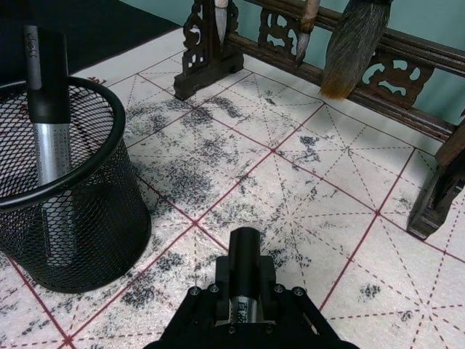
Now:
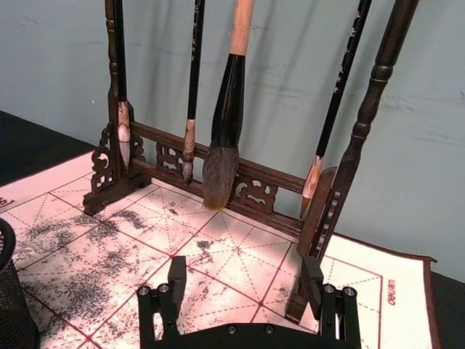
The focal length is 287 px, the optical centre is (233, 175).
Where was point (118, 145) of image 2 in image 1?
[212, 13]
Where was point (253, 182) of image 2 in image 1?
[395, 62]
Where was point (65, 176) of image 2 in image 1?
[151, 56]
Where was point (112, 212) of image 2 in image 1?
[203, 98]
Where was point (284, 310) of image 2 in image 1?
[406, 223]
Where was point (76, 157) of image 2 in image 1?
[160, 36]
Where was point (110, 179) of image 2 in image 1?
[201, 59]
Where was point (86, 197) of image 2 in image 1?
[177, 79]
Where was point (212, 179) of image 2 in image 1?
[344, 55]
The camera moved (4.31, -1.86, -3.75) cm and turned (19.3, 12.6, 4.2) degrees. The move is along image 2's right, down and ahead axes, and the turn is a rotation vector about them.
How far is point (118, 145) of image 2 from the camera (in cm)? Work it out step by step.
In image 1: (212, 13)
Lens distortion: small
With the camera's turn undone = (212, 13) rotated by (-19.3, -12.6, -4.2) degrees = (145, 124)
Disparity in x = 145 - 118 = 27 px
Pixels from centre = 145 - 233 = -88 px
Depth = (focal length * move right - pixels from centre * move ahead) / disparity = (287 * 4.31 - (-88) * (-3.75)) / 27 = (1236.97 - 330) / 27 = 906.97 / 27 = 33.6 cm
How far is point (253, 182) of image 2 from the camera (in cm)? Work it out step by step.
In image 1: (395, 62)
Lens distortion: small
With the camera's turn undone = (395, 62) rotated by (-19.3, -12.6, -4.2) degrees = (308, 162)
Disparity in x = 308 - 253 = 55 px
Pixels from centre = 308 - 233 = 75 px
Depth = (focal length * move right - pixels from centre * move ahead) / disparity = (287 * 4.31 - 75 * (-3.75)) / 55 = (1236.97 - (-281.25)) / 55 = 1518.22 / 55 = 27.6 cm
